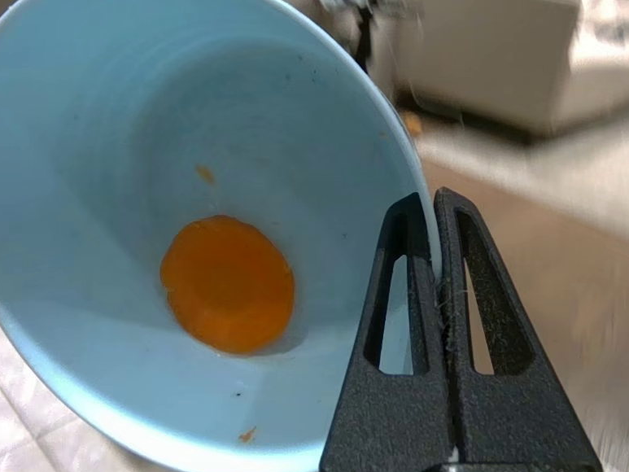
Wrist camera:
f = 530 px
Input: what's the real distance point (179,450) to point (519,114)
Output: 224.5 cm.
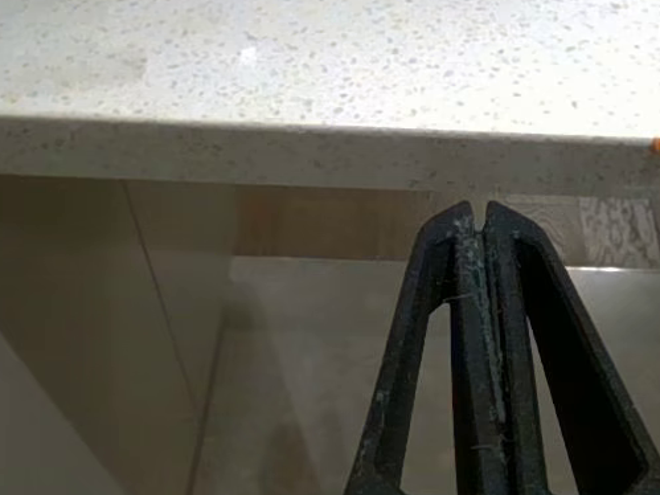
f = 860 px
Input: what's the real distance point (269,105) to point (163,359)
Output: 60.2 cm.
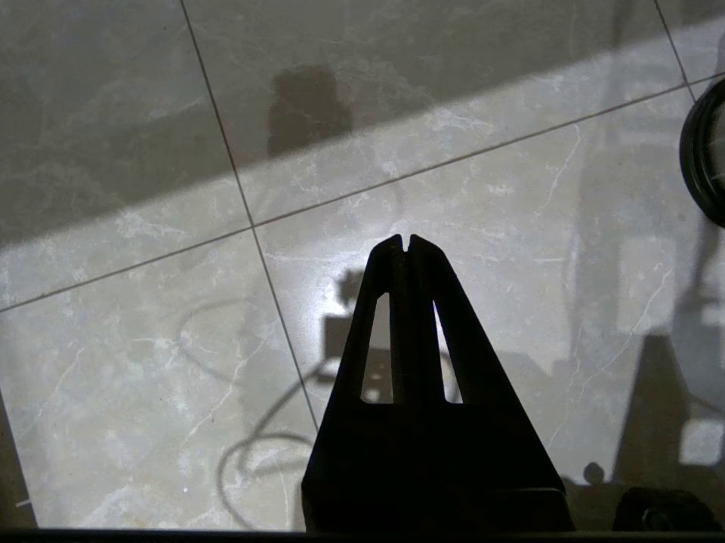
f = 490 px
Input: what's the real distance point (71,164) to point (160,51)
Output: 19.5 cm.
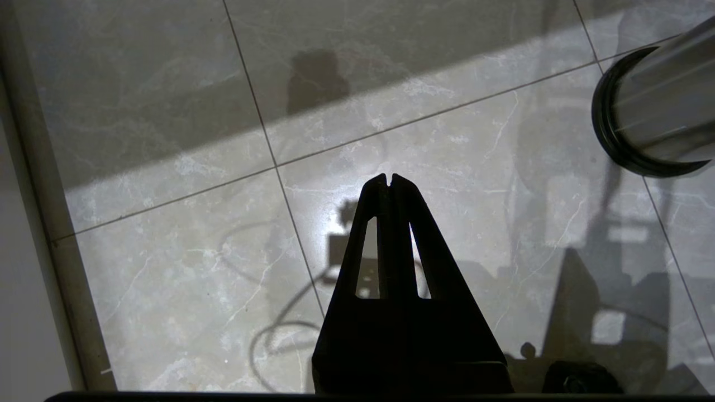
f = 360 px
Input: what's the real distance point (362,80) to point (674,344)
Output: 70.7 cm.
